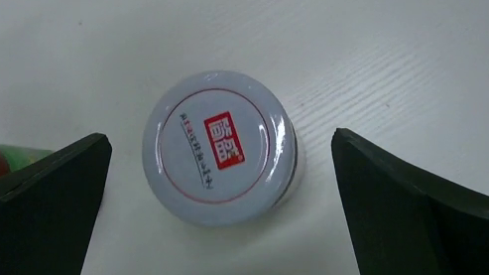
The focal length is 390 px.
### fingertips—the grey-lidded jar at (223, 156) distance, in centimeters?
Right now, the grey-lidded jar at (223, 156) is 0.6 centimeters from the gripper tips.

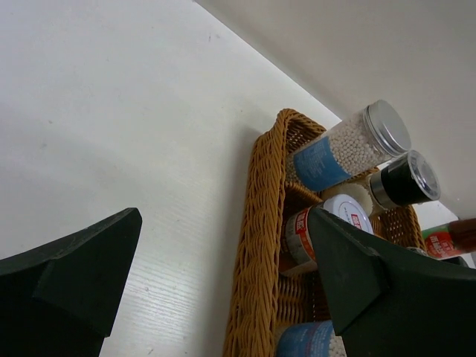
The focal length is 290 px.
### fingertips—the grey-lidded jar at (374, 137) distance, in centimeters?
Right now, the grey-lidded jar at (374, 137) is 19.3 centimeters from the gripper tips.

